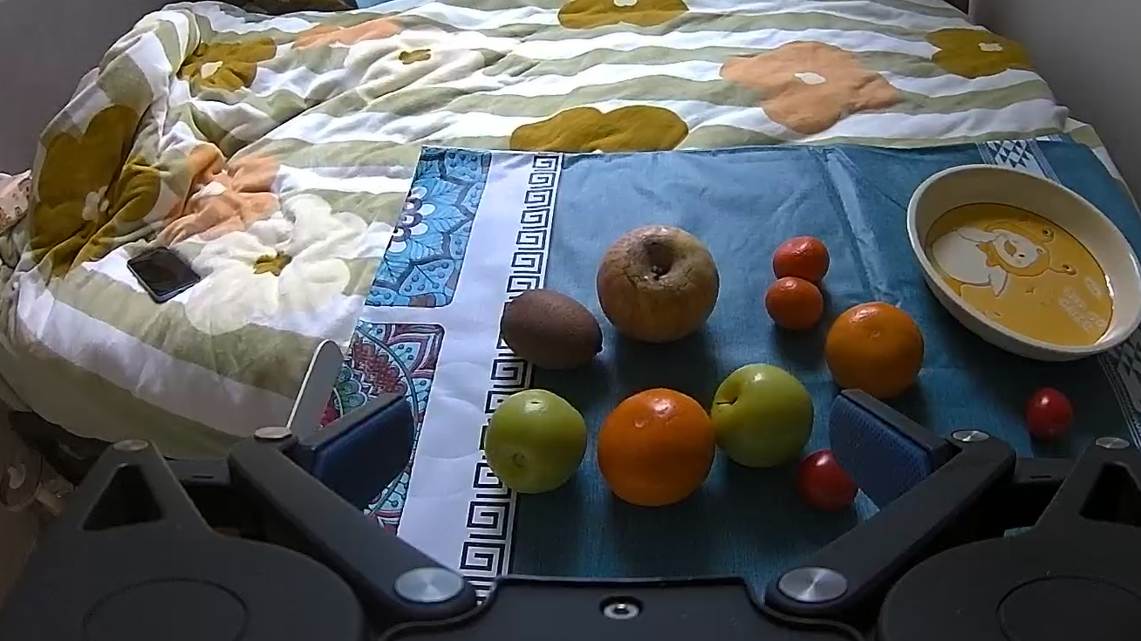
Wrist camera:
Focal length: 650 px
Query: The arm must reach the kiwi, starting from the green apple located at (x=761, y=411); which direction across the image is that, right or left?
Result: Left
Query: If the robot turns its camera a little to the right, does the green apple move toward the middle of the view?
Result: Yes
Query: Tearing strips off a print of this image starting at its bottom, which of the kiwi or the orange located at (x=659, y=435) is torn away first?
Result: The orange
